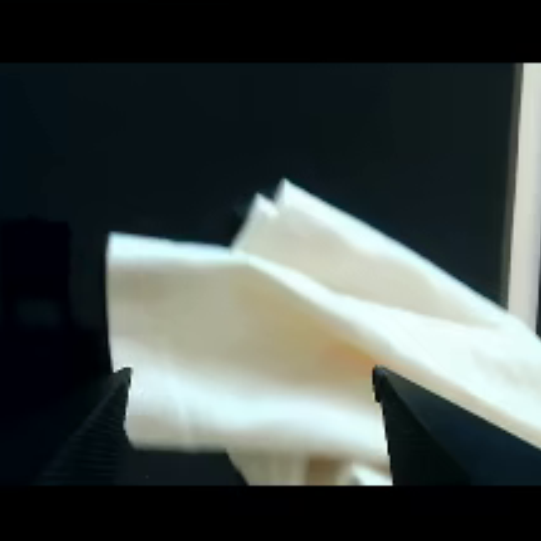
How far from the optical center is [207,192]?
225 mm

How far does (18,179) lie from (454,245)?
0.577 ft

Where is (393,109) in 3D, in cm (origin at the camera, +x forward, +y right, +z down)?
(25.3, 5.1, -6.7)

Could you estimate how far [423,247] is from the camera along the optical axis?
258 millimetres

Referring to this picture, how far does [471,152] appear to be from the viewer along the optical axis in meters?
0.266

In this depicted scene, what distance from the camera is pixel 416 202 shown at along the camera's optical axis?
10.09 inches

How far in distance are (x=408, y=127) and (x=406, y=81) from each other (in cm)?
1.9

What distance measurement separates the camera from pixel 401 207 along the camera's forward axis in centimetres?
25.4

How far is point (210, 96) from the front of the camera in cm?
22.6

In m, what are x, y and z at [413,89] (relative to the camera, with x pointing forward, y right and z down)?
(0.256, 0.060, -0.076)

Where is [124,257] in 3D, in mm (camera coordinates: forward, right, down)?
(208, -50, -4)

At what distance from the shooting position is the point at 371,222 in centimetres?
24.9

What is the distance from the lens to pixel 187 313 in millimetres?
214

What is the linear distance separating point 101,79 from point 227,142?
50 mm

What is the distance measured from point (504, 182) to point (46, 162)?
0.192 m

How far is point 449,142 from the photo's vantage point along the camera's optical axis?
26.2cm

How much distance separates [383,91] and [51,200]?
139 mm

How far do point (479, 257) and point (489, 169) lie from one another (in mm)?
39
